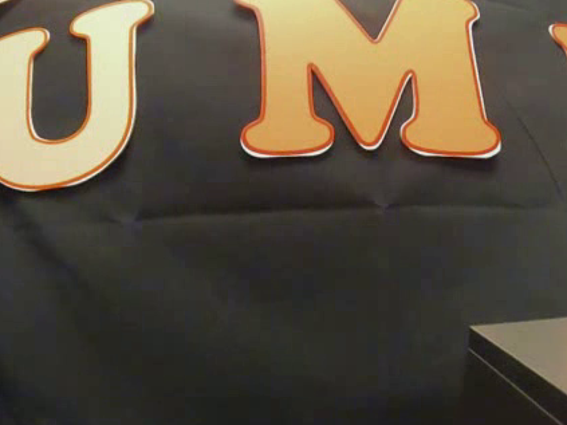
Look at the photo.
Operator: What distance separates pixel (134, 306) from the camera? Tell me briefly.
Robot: 59.2 cm.
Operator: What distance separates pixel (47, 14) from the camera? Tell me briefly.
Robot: 62.1 cm.
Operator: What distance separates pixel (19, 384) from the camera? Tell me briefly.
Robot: 58.7 cm.
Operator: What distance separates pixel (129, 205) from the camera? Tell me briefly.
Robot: 59.9 cm.
